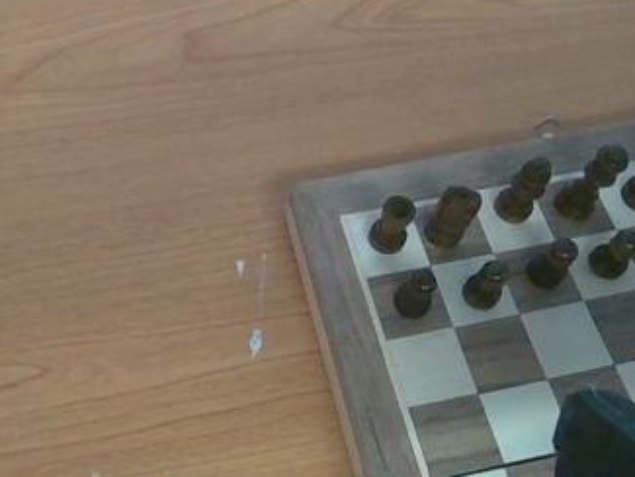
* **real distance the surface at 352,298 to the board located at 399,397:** 4.7 cm
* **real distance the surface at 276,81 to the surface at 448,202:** 13.9 cm
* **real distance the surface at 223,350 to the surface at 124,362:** 4.7 cm
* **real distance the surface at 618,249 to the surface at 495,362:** 7.3 cm
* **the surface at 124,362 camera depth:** 35.2 cm
